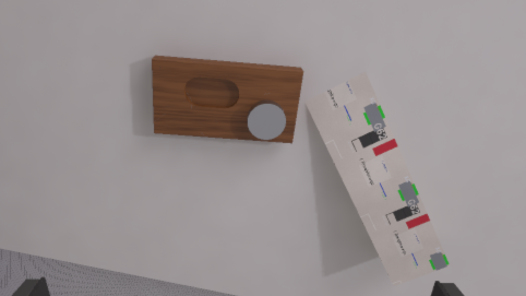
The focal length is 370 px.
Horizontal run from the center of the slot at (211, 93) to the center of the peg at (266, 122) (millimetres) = 41
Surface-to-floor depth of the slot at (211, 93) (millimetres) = 5
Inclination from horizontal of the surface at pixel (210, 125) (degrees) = 0
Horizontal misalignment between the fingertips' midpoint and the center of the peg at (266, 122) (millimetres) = 22
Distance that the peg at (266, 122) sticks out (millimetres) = 8
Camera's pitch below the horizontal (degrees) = 65
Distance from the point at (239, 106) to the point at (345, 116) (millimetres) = 78
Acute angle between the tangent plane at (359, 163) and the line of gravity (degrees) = 78
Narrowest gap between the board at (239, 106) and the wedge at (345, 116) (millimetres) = 6
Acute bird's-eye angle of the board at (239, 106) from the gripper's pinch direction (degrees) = 4
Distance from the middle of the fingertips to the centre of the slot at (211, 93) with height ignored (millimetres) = 20
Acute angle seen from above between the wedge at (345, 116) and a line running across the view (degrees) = 63
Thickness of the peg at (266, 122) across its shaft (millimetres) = 26
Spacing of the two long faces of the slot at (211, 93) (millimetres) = 20
